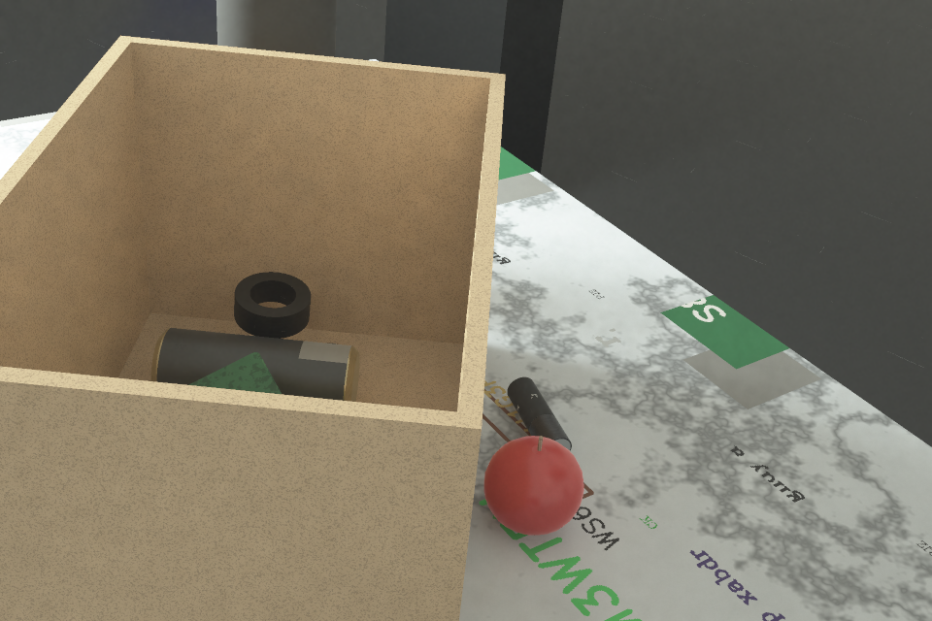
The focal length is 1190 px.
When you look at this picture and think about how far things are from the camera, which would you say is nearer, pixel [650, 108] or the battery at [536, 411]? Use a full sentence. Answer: Of pixel [650, 108] and the battery at [536, 411], the lower depth value goes to the battery at [536, 411].
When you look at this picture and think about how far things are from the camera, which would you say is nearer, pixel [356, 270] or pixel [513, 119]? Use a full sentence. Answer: Of pixel [356, 270] and pixel [513, 119], the lower depth value goes to pixel [356, 270].
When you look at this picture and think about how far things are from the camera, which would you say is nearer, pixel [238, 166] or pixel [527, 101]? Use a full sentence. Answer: Of pixel [238, 166] and pixel [527, 101], the lower depth value goes to pixel [238, 166].
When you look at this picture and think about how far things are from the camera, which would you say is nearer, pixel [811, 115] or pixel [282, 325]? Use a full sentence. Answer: Of pixel [811, 115] and pixel [282, 325], the lower depth value goes to pixel [282, 325].
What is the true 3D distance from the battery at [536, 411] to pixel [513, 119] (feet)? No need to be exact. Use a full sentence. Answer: The 3D distance between the battery at [536, 411] and pixel [513, 119] comes to 5 ft.
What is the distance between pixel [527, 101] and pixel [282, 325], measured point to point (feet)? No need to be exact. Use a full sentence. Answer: Pixel [282, 325] lies at a distance from pixel [527, 101] of about 5 ft.
